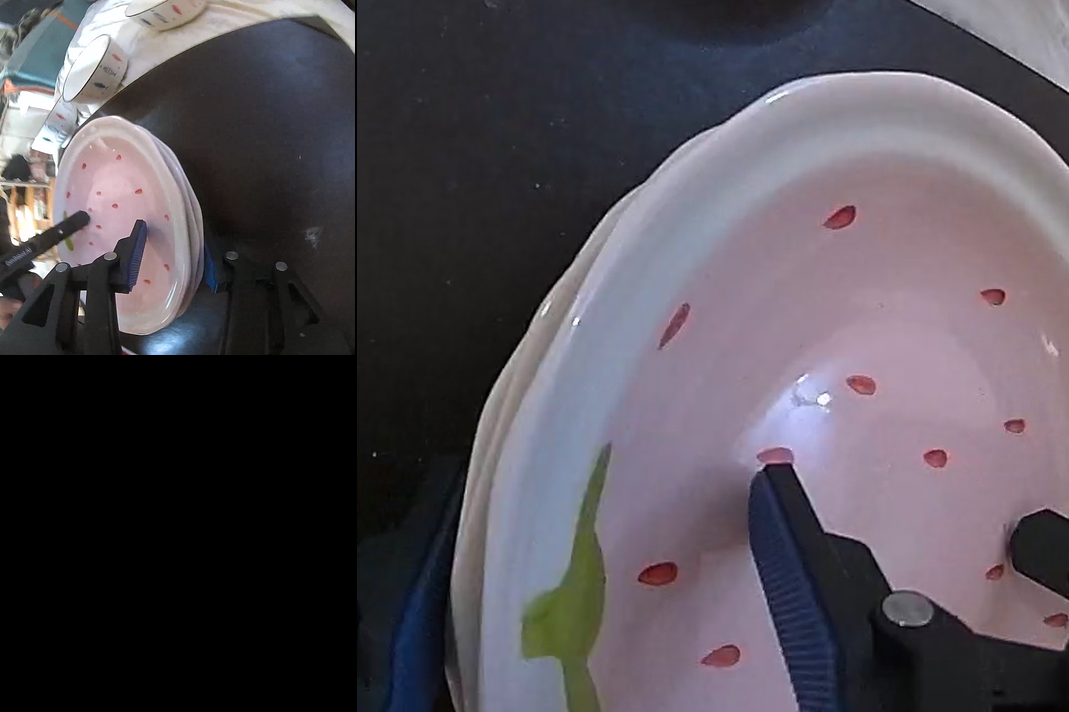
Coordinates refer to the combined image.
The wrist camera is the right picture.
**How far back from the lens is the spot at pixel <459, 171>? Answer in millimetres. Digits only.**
125

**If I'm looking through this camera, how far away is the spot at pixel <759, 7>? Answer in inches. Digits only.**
6.6

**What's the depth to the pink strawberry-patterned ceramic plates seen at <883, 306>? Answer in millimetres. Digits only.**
147

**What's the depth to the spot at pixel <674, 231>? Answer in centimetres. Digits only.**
9.9

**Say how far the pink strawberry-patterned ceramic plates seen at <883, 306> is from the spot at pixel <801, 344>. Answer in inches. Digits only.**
1.0

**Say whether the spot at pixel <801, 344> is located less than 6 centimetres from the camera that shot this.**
No.

